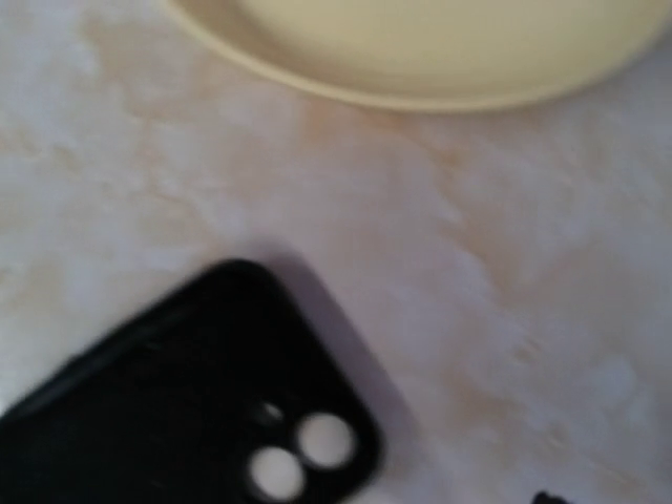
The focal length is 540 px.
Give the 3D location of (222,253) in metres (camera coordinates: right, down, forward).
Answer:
(-0.033, 0.000, 0.158)

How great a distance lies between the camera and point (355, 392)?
0.495 ft

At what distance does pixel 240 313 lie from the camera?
152 mm

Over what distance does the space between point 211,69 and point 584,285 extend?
137 millimetres

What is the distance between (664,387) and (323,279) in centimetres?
11.4

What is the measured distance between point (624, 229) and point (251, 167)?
0.120 meters

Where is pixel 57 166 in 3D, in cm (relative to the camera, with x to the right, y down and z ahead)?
(-9.0, -2.8, 16.3)

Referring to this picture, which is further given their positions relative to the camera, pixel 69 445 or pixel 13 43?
pixel 13 43

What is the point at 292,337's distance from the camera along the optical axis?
0.152 metres

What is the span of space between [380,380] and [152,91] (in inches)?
4.57

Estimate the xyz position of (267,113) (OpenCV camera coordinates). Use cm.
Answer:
(-2.0, -4.3, 16.5)

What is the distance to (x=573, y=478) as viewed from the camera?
14.8 cm

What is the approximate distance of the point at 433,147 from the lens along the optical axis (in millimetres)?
163

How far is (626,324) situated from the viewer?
15.4 centimetres

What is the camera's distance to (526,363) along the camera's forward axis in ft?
0.502

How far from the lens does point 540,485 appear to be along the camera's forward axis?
0.484ft

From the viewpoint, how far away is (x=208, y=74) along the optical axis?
0.167m

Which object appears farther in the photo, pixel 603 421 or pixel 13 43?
pixel 13 43

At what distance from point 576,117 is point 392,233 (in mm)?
74

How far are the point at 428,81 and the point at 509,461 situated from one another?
11.7 centimetres
